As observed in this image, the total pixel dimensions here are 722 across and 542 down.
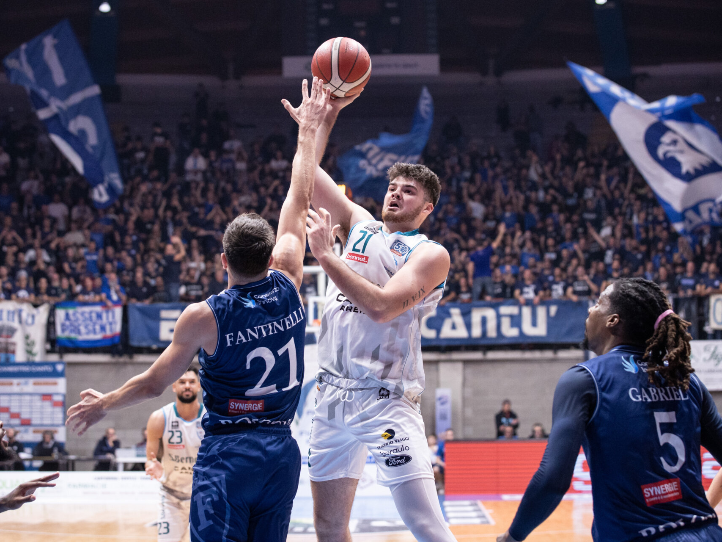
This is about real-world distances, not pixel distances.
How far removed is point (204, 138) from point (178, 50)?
438 centimetres

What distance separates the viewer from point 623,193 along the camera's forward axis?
1880 cm

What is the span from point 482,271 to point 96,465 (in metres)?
9.44

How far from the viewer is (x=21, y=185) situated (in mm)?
19167

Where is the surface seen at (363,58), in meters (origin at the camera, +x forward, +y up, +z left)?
(4.92, 1.51, -0.02)

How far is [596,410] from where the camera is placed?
266 centimetres

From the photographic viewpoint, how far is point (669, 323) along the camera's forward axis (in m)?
2.81

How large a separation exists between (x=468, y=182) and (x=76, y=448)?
476 inches

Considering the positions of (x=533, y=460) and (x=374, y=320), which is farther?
(x=533, y=460)

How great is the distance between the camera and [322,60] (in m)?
4.88

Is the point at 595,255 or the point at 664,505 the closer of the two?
the point at 664,505

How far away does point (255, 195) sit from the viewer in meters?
19.1

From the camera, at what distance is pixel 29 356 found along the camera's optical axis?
48.6 ft

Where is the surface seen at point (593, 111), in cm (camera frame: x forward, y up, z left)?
(2227, 510, -742)

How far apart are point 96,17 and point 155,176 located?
16.3 feet

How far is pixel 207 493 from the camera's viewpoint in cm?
324

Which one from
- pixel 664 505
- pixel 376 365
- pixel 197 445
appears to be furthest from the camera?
pixel 197 445

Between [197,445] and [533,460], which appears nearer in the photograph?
[197,445]

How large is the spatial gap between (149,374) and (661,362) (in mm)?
2254

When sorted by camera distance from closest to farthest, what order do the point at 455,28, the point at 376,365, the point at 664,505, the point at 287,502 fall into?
the point at 664,505 → the point at 287,502 → the point at 376,365 → the point at 455,28

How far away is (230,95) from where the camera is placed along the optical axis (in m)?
22.6

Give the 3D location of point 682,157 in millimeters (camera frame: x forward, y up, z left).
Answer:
(12936, 2106, -5952)

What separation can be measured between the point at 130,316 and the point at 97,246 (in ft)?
10.8
